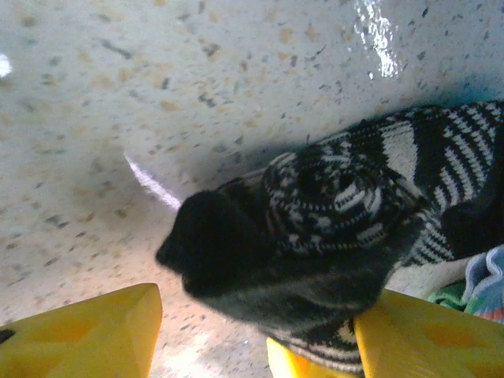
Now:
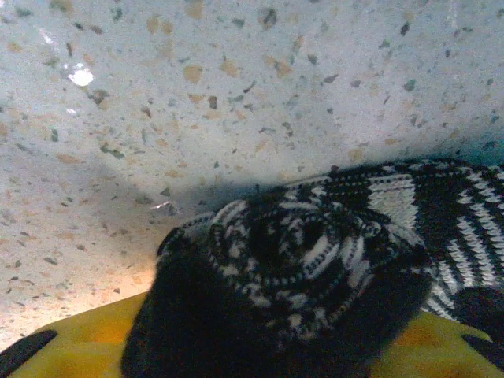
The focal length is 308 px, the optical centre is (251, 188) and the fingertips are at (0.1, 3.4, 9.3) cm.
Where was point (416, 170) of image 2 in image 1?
[411, 117]
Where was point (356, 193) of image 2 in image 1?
[372, 141]
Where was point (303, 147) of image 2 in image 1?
[346, 102]
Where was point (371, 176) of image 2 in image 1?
[380, 126]
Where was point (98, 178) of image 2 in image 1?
[189, 126]
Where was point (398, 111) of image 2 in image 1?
[411, 75]
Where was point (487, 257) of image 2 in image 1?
[467, 176]
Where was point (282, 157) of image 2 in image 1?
[330, 111]
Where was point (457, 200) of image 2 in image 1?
[442, 135]
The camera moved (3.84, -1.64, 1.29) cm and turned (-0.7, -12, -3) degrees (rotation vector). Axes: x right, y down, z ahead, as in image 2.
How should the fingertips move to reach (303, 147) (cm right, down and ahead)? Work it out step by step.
In image 1: (346, 102)
Lens distortion: small
Without the rotation = (346, 102) rotated by (0.7, 12, 3) degrees = (428, 97)
Disparity in x = 428 - 303 = 125 px
Pixels from centre = 428 - 251 = 177 px
Depth = (focal length · move right - pixels from centre · move ahead) / disparity = (308 · 3.84 - 177 · 1.29) / 125 = (1182.72 - 228.33) / 125 = 954.39 / 125 = 7.6 cm
Right of the camera = (x - centre x) · depth / focal length = (303 - 251) · 7.6 / 308 = 1.3 cm
Down from the camera = (y - centre y) · depth / focal length = (147 - 188) · 7.6 / 308 = -1.0 cm
From the fingertips = (right, down, depth) - fingertips = (1.3, -1.0, 7.6) - (0.1, 3.4, 9.3) = (1.2, -4.4, -1.7) cm
Between the fingers? no
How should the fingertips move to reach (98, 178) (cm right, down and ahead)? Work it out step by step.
In image 1: (189, 126)
Lens distortion: small
Without the rotation = (189, 126) rotated by (0.7, 12, 3) degrees = (258, 122)
Disparity in x = 258 - 98 = 160 px
Pixels from centre = 258 - 251 = 7 px
Depth = (focal length · move right - pixels from centre · move ahead) / disparity = (308 · 3.84 - 7 · 1.29) / 160 = (1182.72 - 9.03) / 160 = 1173.69 / 160 = 7.3 cm
Right of the camera = (x - centre x) · depth / focal length = (98 - 251) · 7.3 / 308 = -3.6 cm
Down from the camera = (y - centre y) · depth / focal length = (178 - 188) · 7.3 / 308 = -0.2 cm
From the fingertips = (right, down, depth) - fingertips = (-3.6, -0.2, 7.3) - (0.1, 3.4, 9.3) = (-3.7, -3.6, -2.0) cm
Between the fingers? no
